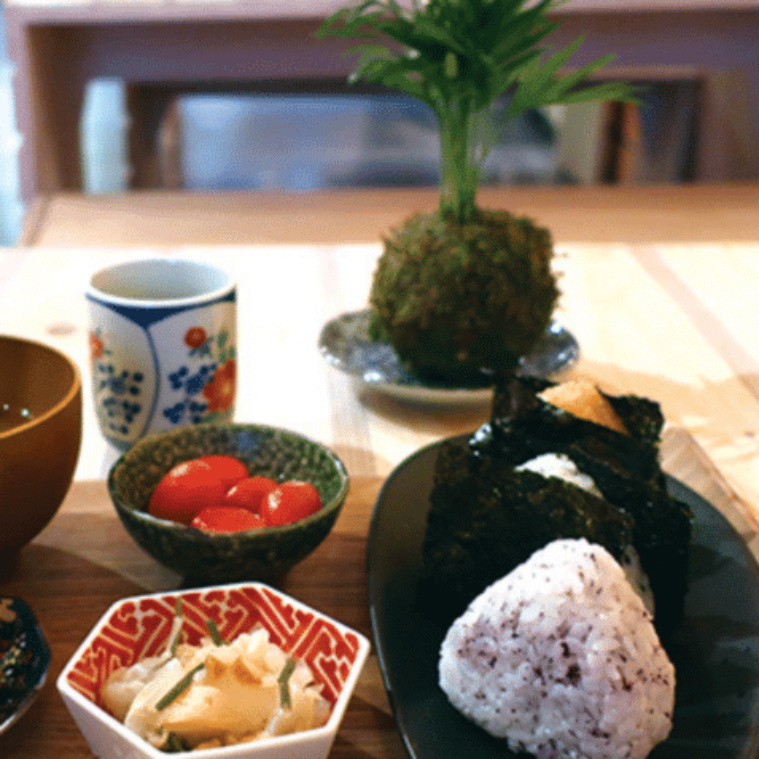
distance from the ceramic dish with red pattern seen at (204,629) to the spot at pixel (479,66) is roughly 31 cm
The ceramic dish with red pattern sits 43 cm from the camera.
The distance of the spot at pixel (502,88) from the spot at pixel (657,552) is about 25 cm.
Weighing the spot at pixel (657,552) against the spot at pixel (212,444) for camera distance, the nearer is the spot at pixel (657,552).
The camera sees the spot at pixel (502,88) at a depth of 62 cm.
